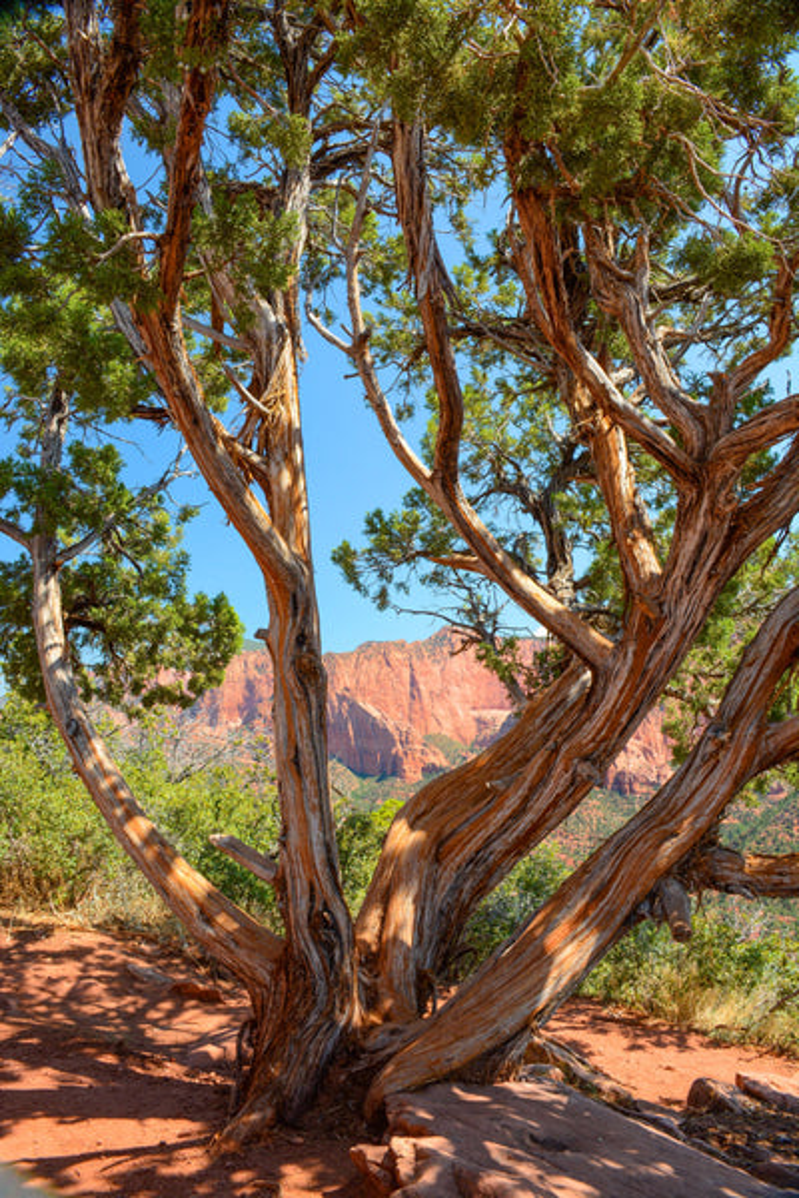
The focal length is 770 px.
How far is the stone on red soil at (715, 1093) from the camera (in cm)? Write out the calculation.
Edge pixels: (686, 1102), (753, 1106)
True size: about 39.7 cm
Apparent size = sqrt((753 - 686)^2 + (1106 - 1102)^2) = 67 px
Depth = focal length * true size / apparent size = 770 * 39.7 / 67 = 456.3 cm
